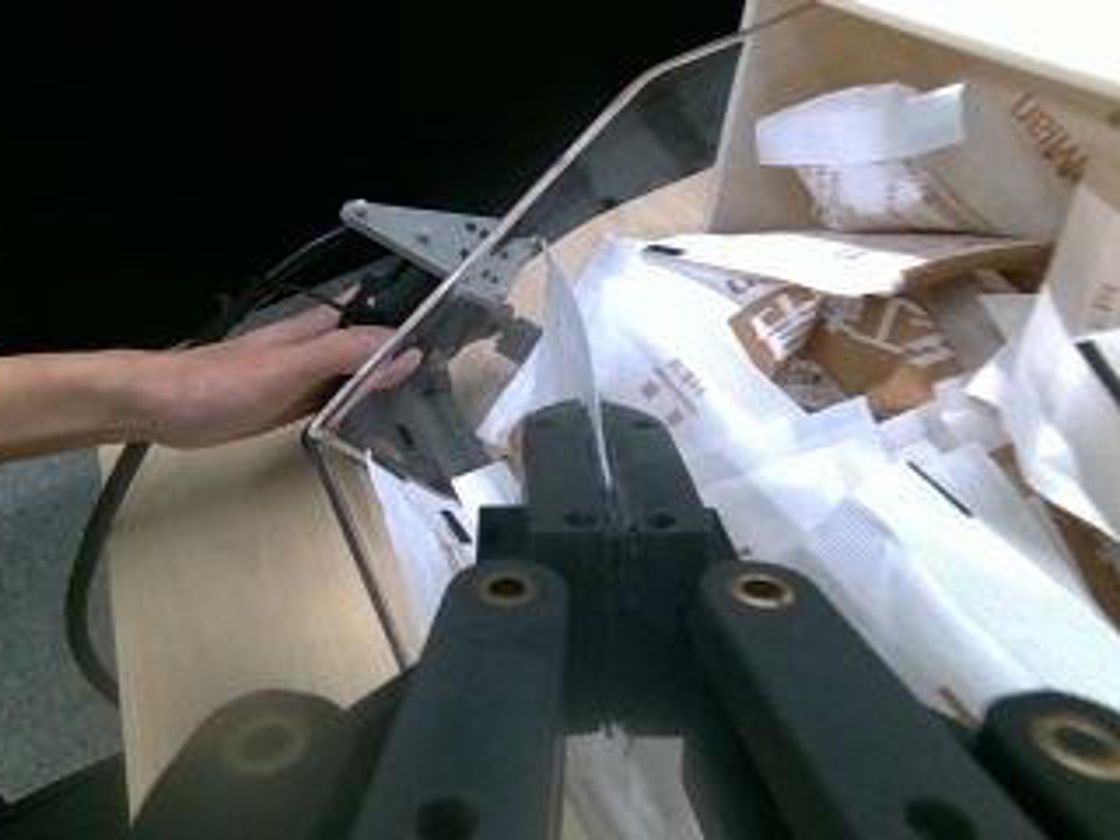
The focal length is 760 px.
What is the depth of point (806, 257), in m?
0.13
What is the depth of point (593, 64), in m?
0.60
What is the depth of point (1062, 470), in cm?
9.3
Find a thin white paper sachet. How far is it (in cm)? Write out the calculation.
Pixel: (911, 159)
Opposite edges: (756, 149), (1049, 164)
Size in pixels = √((1049 − 756)² + (164 − 149)²) = 293 px
Actual size ≈ 4.9 cm
Depth = focal length × actual size ÷ size in pixels = 760 × 4.9 ÷ 293 = 12.7 cm
